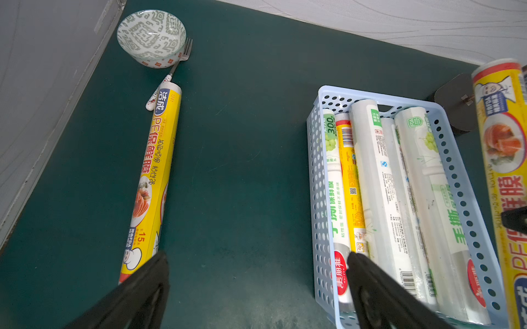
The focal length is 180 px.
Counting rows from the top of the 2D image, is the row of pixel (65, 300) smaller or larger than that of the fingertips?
Larger.
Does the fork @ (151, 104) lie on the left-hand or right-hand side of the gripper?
Left.
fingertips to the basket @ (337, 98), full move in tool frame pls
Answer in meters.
0.141 m right, 0.027 m up and 0.288 m forward.
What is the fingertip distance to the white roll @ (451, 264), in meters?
0.318 m.
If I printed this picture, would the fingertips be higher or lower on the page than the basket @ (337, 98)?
Lower.
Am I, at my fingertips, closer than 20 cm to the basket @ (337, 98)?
No.
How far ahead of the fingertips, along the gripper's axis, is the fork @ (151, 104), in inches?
11.2 in.
